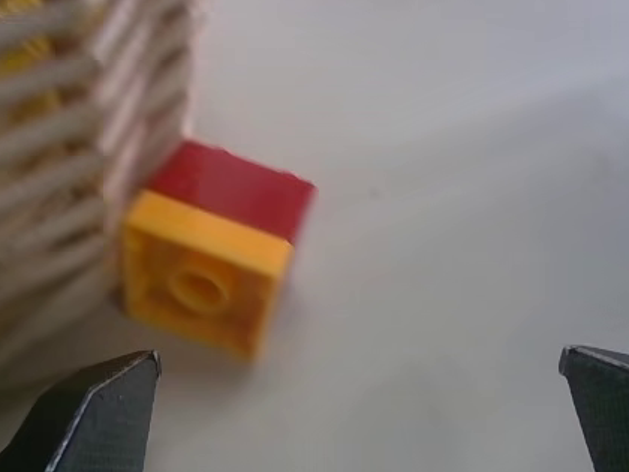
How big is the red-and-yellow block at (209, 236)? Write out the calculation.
Physical size ≈ 4.0 cm
Opposite edges: (176, 332), (238, 158)
Apparent size = √((238 - 176)² + (332 - 158)²) = 185 px
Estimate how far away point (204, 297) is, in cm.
12.2
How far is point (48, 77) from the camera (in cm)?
7.9
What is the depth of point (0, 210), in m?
0.087
